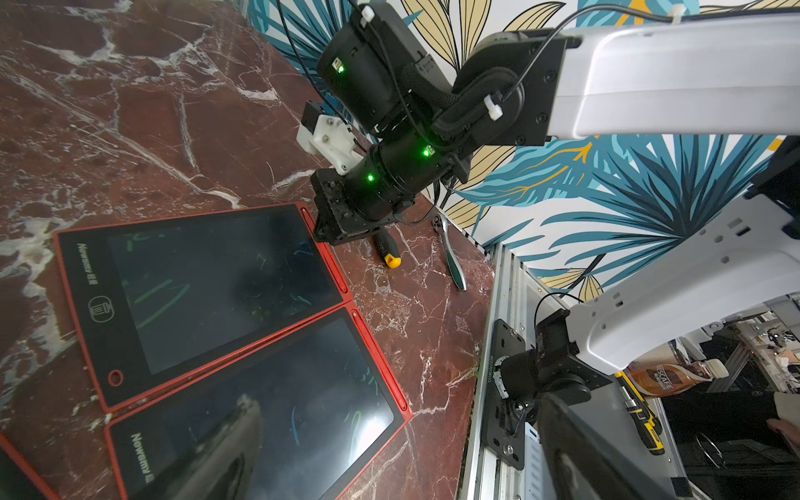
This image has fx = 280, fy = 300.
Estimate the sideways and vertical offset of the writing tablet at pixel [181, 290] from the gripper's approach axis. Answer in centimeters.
It's 19.7 centimeters left and 5.8 centimeters down in the gripper's frame.

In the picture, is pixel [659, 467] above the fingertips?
No.

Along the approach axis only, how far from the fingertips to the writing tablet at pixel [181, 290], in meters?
Still 0.148 meters.

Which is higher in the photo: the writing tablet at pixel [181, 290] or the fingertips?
In the photo, the writing tablet at pixel [181, 290] appears higher than the fingertips.

